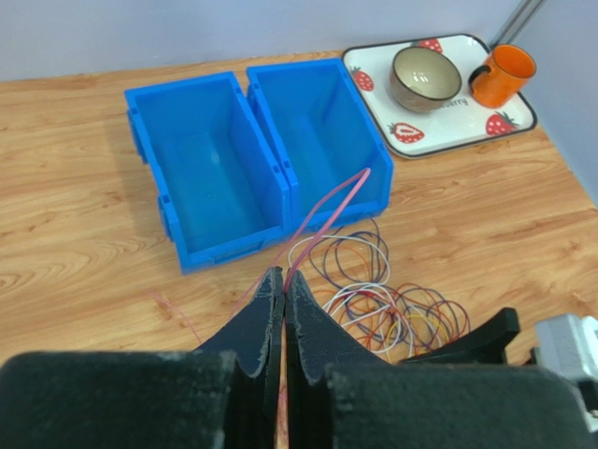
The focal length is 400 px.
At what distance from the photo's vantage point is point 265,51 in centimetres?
74.3

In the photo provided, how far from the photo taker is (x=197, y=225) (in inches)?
22.54

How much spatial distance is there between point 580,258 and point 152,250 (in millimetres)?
697

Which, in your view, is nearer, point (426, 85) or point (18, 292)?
point (18, 292)

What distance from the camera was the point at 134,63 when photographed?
668 millimetres

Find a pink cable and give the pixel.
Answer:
[336, 213]

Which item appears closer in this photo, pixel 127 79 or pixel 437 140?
pixel 127 79

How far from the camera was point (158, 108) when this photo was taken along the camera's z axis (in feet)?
1.814

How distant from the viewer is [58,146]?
585mm

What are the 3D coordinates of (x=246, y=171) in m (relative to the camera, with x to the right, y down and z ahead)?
(-0.081, -0.080, 0.613)

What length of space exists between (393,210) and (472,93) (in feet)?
1.118

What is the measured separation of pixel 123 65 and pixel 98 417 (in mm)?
750

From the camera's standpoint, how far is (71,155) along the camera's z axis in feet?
1.912

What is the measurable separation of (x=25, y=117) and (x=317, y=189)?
1.499 ft

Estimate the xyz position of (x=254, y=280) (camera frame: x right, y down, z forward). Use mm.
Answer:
(-62, 77, 559)

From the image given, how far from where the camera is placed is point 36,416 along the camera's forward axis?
1.15 inches

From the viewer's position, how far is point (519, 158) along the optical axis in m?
0.771

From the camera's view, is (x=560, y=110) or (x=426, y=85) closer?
(x=426, y=85)
